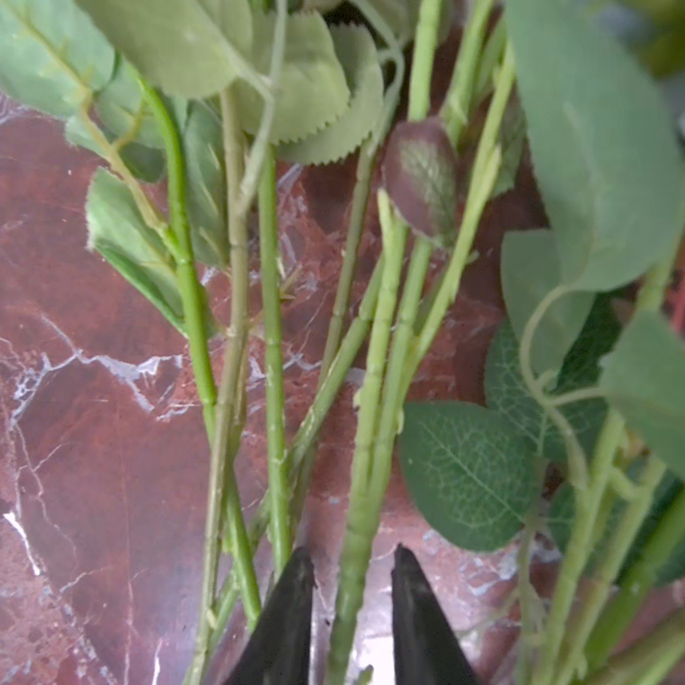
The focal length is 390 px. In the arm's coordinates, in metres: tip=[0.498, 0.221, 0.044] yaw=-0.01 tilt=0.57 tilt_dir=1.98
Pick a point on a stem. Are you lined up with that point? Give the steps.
Stem: pixel (679, 626)
Going straight down, the gripper lands at: (342, 565)
Offset right in the picture ≈ 0.077 m
Offset up in the picture ≈ -0.011 m
Picture right, in the arm's axes = (cos(yaw), sin(yaw)) = (cos(-0.01), sin(-0.01)) = (1.000, -0.010)
Picture up, in the arm's axes = (-sin(yaw), cos(yaw)) = (0.010, 1.000)
Move = offset right × picture right + offset up × picture up = 0.077 × (1.000, -0.010) + (-0.011) × (0.010, 1.000) = (0.077, -0.012) m
Goal = tip + move = (0.498, 0.221) + (0.077, -0.012) = (0.575, 0.209) m
Distance to move = √(0.077² + (-0.012)²) = 0.078 m
Lined up (within 0.02 m)? 0.078 ≥ 0.02, so no
